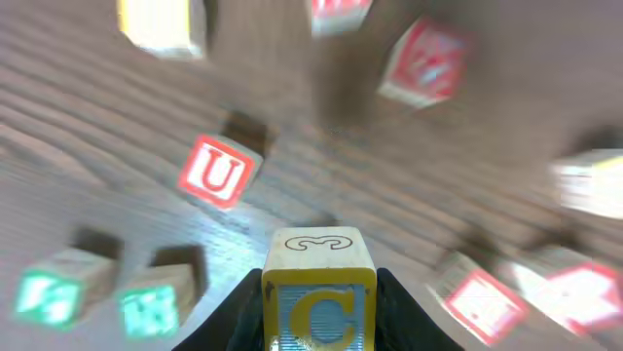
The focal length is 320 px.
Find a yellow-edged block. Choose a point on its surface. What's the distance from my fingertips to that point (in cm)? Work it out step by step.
Where the fingertips would meet: pixel (310, 288), depth: about 9.5 cm
Yellow-edged block: pixel (318, 274), depth: about 7.8 cm
Forward = object depth - fingertip depth = 7.8 - 9.5 = -1.7 cm
Right of the fingertips: about 0.2 cm
Down from the fingertips: about -0.9 cm
Distance = sqrt(forward^2 + right^2 + down^2) = sqrt((-1.7)^2 + 0.2^2 + (-0.9)^2) = 1.9 cm
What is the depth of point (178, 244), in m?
0.196
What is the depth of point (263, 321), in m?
0.083
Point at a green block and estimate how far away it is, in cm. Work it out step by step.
Location: (51, 292)
Opposite edges: (19, 292), (78, 306)
Span in pixels = sqrt((78 - 19)^2 + (306 - 292)^2) = 61 px
Actual span: about 3.2 cm
Depth = focal length * actual span / span in pixels = 320 * 3.2 / 61 = 16.8 cm
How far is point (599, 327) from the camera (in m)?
0.203
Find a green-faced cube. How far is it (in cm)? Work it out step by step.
Location: (157, 298)
Opposite edges: (120, 305), (196, 298)
Span in pixels = sqrt((196 - 120)^2 + (305 - 298)^2) = 76 px
Actual span: about 4.1 cm
Depth = focal length * actual span / span in pixels = 320 * 4.1 / 76 = 17.3 cm
